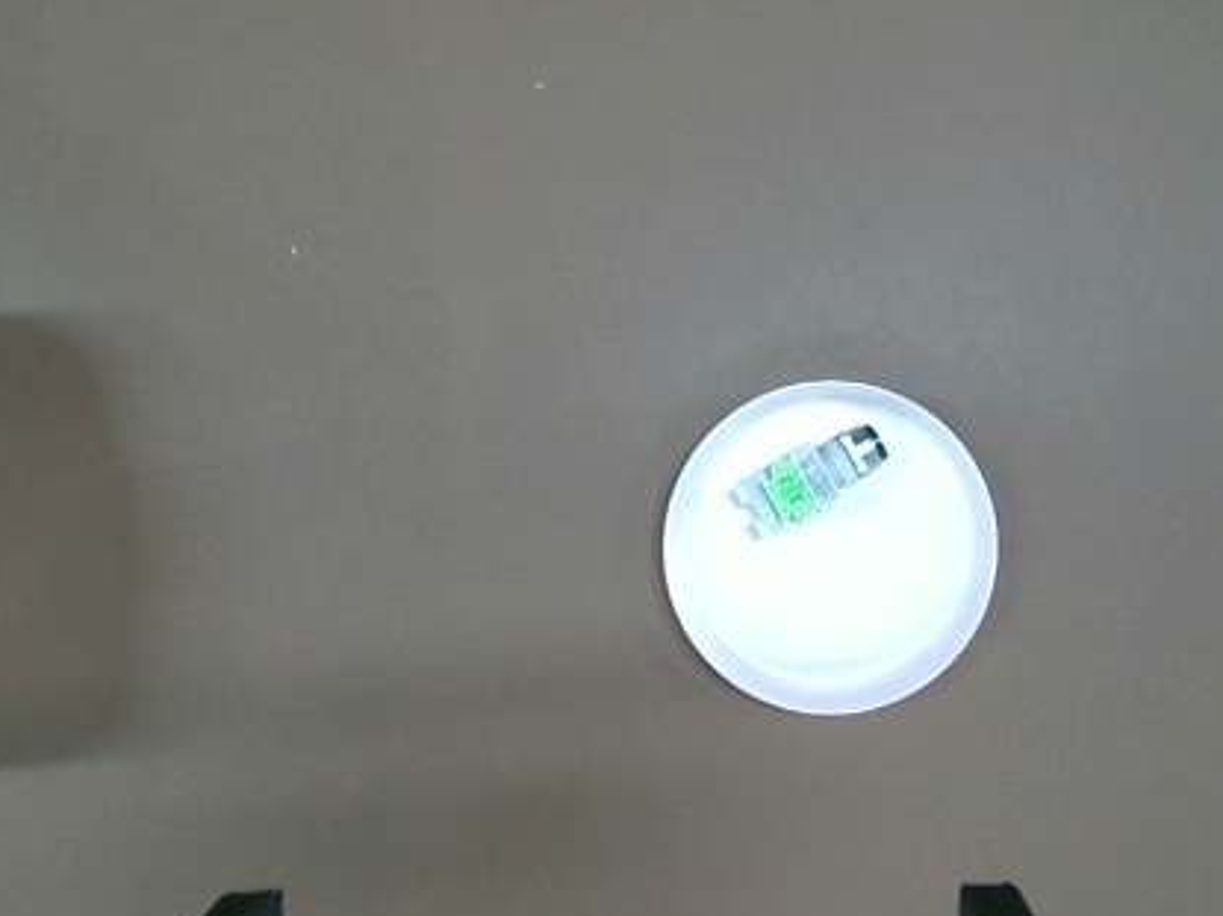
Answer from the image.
In reality, the small white plate is 18.4 centimeters wide.
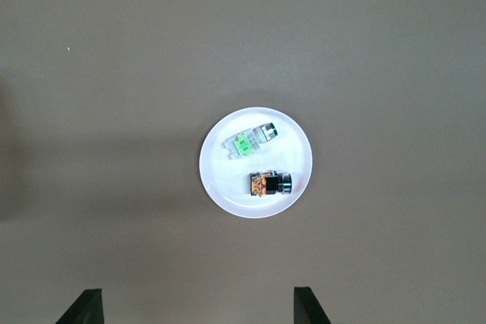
In reality, the white plate located at (287, 154) is 18.4 centimeters wide.
